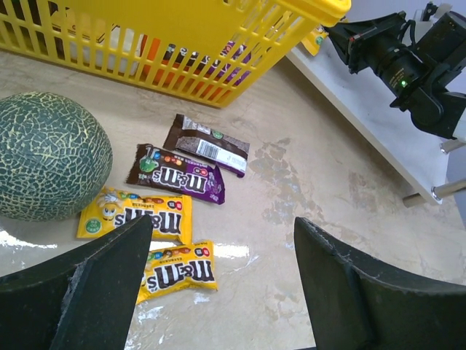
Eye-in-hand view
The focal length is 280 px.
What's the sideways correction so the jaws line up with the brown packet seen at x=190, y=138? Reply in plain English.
Roughly 5.8 centimeters to the left.
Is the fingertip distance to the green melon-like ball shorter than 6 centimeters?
no
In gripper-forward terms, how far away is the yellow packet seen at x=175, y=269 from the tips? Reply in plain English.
5.5 centimeters forward.
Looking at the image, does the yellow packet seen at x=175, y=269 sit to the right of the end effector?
no
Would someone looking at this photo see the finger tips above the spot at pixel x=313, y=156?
No.
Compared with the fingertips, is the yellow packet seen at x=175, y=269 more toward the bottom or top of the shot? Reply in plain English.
The yellow packet seen at x=175, y=269 is closer to the bottom edge than the fingertips.
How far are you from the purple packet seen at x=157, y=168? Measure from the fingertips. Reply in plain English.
The fingertips are 24.2 centimeters from the purple packet seen at x=157, y=168.
